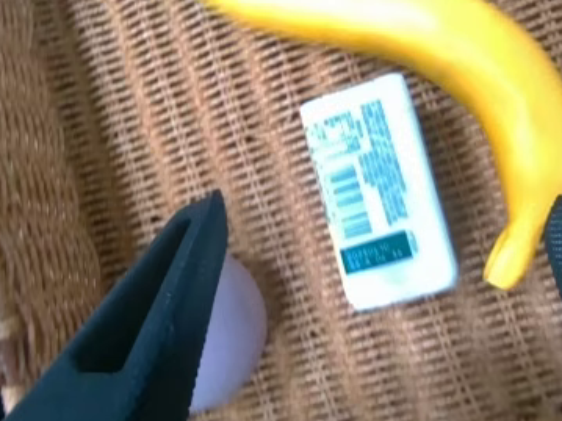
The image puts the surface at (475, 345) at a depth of 0.208 meters.
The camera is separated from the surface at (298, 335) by 0.232 meters.
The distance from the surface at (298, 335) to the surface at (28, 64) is 0.187 meters.
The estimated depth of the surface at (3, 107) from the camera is 0.244 meters.
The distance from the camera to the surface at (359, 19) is 0.196 meters.
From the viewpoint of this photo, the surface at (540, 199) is 0.172 meters away.
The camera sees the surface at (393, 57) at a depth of 0.201 meters.
